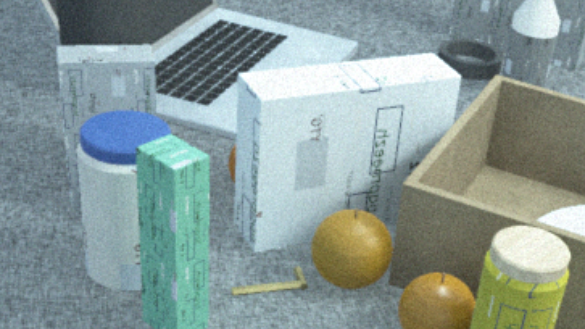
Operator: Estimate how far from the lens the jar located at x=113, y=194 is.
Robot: 0.848m
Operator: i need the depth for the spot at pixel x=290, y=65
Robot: 1.351m
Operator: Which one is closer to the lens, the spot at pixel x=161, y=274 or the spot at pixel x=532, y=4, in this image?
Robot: the spot at pixel x=161, y=274
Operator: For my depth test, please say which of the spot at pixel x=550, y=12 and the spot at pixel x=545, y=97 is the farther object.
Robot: the spot at pixel x=550, y=12
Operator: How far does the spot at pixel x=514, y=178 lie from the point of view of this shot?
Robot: 1.139m
